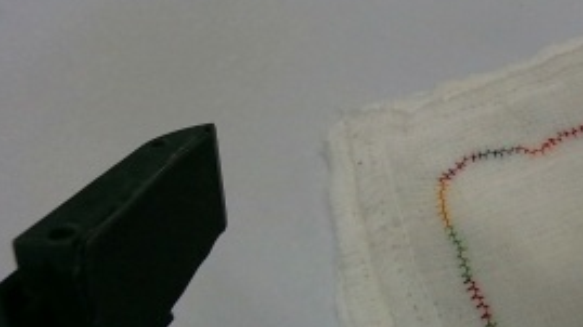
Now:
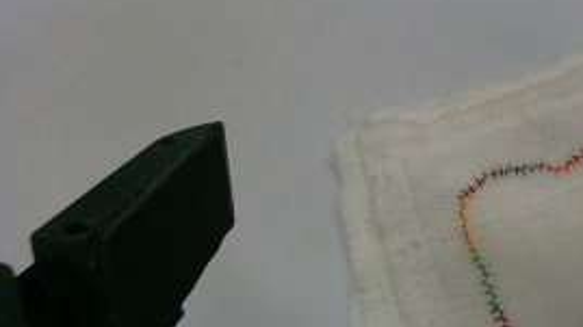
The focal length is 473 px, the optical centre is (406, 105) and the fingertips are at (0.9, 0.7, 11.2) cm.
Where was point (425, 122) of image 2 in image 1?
[410, 111]
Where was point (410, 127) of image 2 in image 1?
[395, 116]
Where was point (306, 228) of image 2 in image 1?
[297, 212]
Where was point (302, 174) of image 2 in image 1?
[295, 163]
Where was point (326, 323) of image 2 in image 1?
[312, 298]
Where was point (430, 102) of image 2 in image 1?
[416, 94]
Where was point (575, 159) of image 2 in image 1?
[551, 141]
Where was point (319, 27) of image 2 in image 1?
[317, 29]
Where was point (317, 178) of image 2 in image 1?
[310, 166]
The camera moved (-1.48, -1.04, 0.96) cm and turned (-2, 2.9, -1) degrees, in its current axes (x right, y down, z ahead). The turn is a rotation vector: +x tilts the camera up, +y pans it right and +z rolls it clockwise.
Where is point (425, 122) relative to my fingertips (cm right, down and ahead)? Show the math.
Match in image 1: (410, 111)
Lens distortion: small
With the camera's turn undone = (410, 111) rotated by (2, -2.9, 1) degrees = (386, 94)
Shift in x = 386 - 425 = -39 px
Pixels from centre = 386 - 406 = -20 px
Depth = (focal length * move right - pixels from centre * move ahead) / shift = (473 * (-1.48) - (-20) * 0.96) / (-39) = (-700.04 - (-19.2)) / (-39) = -680.84 / (-39) = 17.5 cm
Right of the camera = (x - centre x) * depth / focal length = (425 - 406) * 17.5 / 473 = 0.7 cm
Down from the camera = (y - centre y) * depth / focal length = (122 - 105) * 17.5 / 473 = 0.6 cm
From the fingertips = (right, down, depth) - fingertips = (0.7, 0.6, 17.5) - (0.9, 0.7, 11.2) = (-0.2, -0.1, 6.3) cm
If I closed now, would that point be between the fingertips? no
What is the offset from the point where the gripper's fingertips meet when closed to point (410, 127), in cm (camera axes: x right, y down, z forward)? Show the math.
Match in image 1: (395, 116)
Lens distortion: small
With the camera's turn undone = (395, 116) rotated by (2, -2.9, 1) degrees = (371, 99)
Shift in x = 371 - 410 = -39 px
Pixels from centre = 371 - 406 = -35 px
Depth = (focal length * move right - pixels from centre * move ahead) / shift = (473 * (-1.48) - (-35) * 0.96) / (-39) = (-700.04 - (-33.6)) / (-39) = -666.44 / (-39) = 17.1 cm
Right of the camera = (x - centre x) * depth / focal length = (410 - 406) * 17.1 / 473 = 0.1 cm
Down from the camera = (y - centre y) * depth / focal length = (127 - 105) * 17.1 / 473 = 0.8 cm
From the fingertips = (right, down, depth) - fingertips = (0.1, 0.8, 17.1) - (0.9, 0.7, 11.2) = (-0.8, 0.1, 5.9) cm
If I closed now, would that point be between the fingertips? no
